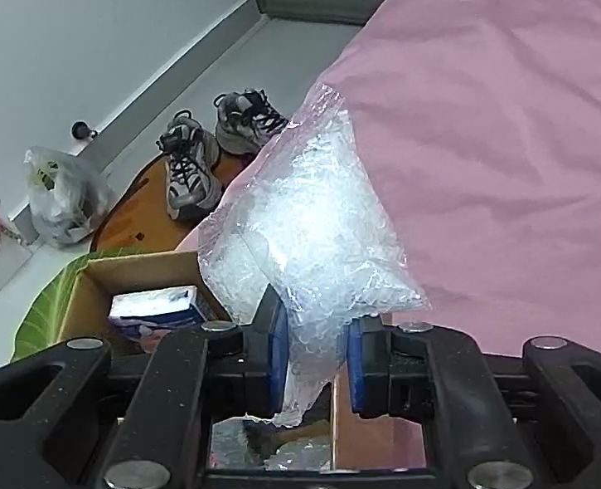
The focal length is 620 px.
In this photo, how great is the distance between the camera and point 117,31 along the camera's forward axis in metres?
1.382

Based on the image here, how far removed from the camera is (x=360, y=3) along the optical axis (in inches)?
58.04

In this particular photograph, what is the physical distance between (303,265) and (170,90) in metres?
1.471

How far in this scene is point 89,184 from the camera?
1.262 metres

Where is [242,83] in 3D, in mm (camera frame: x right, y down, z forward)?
(-147, -400, 1512)

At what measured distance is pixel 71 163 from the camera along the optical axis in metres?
1.230

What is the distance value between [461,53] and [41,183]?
0.964m

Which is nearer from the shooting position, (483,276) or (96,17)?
(483,276)

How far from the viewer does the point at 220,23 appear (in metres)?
1.594

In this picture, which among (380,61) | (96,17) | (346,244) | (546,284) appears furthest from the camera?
(96,17)

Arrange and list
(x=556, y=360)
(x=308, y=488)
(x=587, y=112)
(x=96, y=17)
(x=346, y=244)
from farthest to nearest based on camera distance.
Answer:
1. (x=96, y=17)
2. (x=587, y=112)
3. (x=346, y=244)
4. (x=556, y=360)
5. (x=308, y=488)

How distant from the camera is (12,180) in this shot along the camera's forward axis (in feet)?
4.287

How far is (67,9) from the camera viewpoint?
1265 millimetres

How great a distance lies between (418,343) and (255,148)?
1.141 meters

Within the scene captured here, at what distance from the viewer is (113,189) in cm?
135.9

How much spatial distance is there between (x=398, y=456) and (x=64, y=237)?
1123 millimetres

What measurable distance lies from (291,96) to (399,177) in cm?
101.7

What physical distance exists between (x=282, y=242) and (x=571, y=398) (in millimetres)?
88

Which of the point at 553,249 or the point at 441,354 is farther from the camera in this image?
the point at 553,249

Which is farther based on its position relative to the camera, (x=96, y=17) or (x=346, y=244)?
(x=96, y=17)

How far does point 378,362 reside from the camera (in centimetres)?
10.3

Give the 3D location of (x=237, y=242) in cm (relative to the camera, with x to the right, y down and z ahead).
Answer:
(-1.6, -0.1, 16.2)

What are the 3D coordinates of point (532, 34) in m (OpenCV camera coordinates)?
(0.196, -0.172, 0.473)
